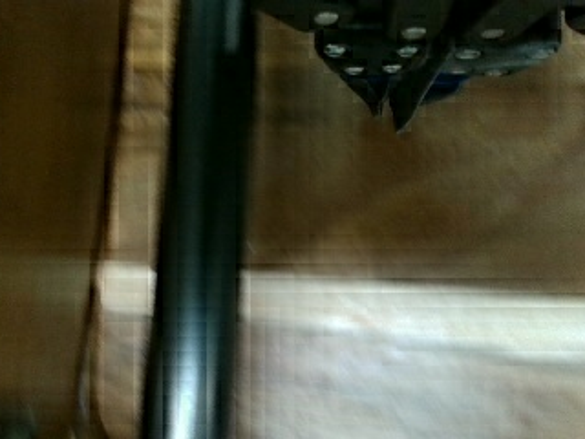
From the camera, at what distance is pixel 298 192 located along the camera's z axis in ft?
0.655

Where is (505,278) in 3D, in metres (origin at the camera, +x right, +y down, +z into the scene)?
(0.071, 0.020, 0.189)

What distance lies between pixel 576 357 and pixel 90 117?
17.6cm

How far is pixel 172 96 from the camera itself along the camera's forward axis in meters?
0.138

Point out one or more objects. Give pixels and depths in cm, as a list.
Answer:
- handle (200, 220): 13.0 cm

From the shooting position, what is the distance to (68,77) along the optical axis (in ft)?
0.561

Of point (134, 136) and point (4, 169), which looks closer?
point (4, 169)

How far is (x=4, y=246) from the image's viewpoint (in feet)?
0.462

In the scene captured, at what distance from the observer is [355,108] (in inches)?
8.03

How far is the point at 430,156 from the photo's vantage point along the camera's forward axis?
0.199 m

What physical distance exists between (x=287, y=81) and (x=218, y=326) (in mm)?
111

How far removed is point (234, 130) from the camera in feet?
0.449

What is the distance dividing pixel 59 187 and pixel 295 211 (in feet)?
0.254

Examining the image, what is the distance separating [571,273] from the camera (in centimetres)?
18.8

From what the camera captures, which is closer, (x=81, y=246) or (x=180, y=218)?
(x=180, y=218)

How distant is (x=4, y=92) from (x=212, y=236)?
6.5 centimetres

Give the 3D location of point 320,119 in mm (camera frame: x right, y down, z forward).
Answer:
(10, -36, 204)
